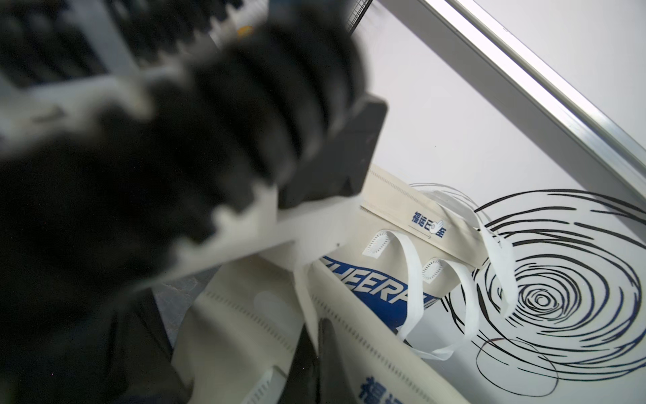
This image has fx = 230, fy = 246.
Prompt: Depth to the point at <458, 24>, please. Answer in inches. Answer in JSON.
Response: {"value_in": 11.3}

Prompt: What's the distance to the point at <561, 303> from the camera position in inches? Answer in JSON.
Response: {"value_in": 14.3}

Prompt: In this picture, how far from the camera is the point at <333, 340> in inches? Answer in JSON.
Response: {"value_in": 3.1}

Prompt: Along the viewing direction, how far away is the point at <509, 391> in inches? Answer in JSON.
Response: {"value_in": 17.3}

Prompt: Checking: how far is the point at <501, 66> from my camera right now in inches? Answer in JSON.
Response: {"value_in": 11.1}

